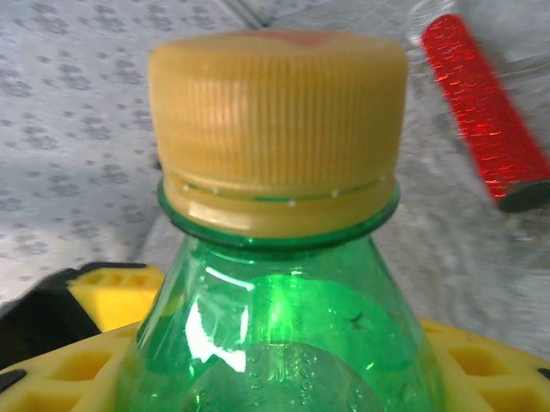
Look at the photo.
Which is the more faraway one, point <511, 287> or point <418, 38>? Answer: I'd go with point <418, 38>.
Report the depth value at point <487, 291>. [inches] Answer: That's 9.0 in.
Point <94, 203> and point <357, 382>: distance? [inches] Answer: About 25.8 in apart.
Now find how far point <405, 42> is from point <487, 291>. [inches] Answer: 11.3 in
